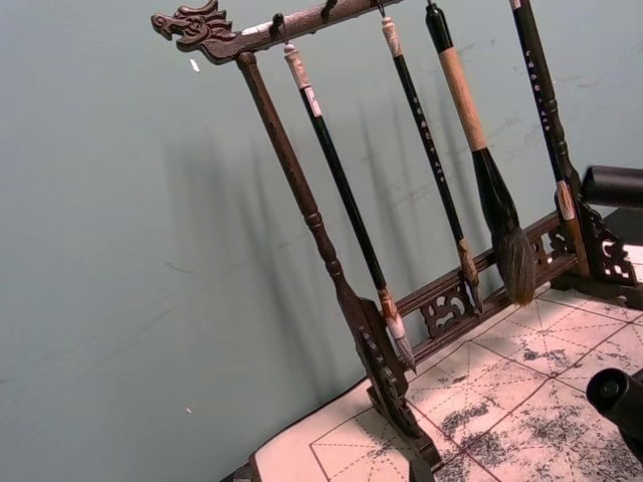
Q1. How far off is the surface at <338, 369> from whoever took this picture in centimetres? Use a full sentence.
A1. From where the picture was taken, the surface at <338, 369> is about 41.4 centimetres away.

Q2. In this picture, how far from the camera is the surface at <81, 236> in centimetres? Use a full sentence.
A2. In camera coordinates, the surface at <81, 236> has a depth of 32.6 centimetres.

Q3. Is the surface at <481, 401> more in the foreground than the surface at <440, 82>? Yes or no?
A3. yes

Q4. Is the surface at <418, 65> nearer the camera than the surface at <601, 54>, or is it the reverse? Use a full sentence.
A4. Comparing how far the surface at <418, 65> and the surface at <601, 54> are from the camera, the nearer is the surface at <418, 65>.

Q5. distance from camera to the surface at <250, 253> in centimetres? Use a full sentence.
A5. Looking through the camera, the surface at <250, 253> is about 37.3 centimetres away.

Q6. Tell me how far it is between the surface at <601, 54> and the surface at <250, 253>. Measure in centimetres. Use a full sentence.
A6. The direct distance between the surface at <601, 54> and the surface at <250, 253> works out to 47.1 centimetres.

